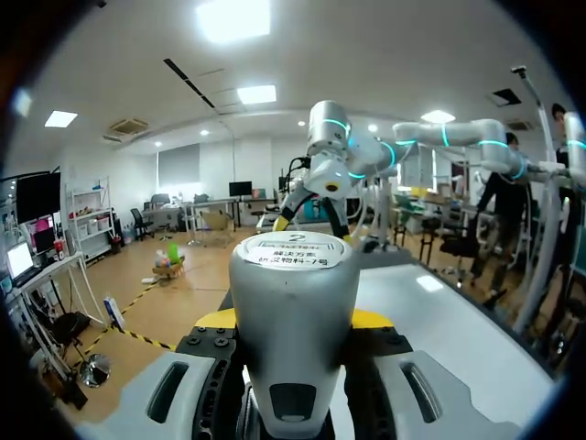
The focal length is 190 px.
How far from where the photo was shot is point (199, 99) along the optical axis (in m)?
2.381

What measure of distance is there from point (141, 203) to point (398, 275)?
18.950 ft

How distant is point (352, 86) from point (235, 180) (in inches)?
141.56

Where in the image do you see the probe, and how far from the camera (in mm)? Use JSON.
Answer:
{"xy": [291, 307], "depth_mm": 61}

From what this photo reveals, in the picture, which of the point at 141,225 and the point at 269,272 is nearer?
the point at 269,272

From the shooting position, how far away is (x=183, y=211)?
443.3 cm

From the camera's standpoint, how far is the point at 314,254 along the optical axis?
0.073 meters

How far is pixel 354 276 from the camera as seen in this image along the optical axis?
7.2 cm

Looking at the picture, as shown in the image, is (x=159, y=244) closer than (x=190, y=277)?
No

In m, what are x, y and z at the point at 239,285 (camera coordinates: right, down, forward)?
(-0.022, 0.022, 0.067)

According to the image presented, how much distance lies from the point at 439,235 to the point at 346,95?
10.755 feet

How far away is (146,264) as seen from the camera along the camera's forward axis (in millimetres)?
2448

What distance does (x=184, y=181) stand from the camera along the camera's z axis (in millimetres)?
4515

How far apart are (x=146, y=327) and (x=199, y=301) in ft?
2.168

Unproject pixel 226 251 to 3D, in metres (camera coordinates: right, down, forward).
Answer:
(-1.232, 0.426, 3.183)

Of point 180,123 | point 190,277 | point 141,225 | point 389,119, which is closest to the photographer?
point 190,277

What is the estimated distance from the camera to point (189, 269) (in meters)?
2.401

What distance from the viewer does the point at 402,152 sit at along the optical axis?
58.4cm
